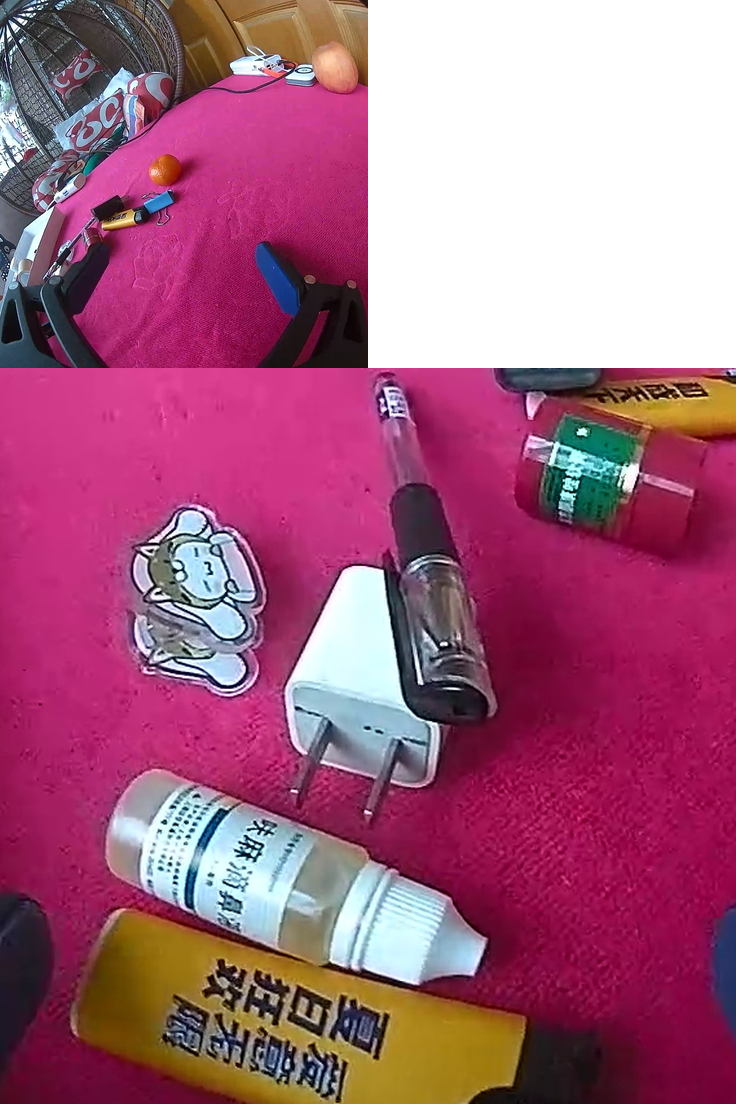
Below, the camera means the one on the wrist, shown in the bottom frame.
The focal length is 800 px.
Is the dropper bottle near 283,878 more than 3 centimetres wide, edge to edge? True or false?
False
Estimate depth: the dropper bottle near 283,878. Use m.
Approximately 0.112 metres
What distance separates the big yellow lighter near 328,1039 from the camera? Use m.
Approximately 0.104 metres
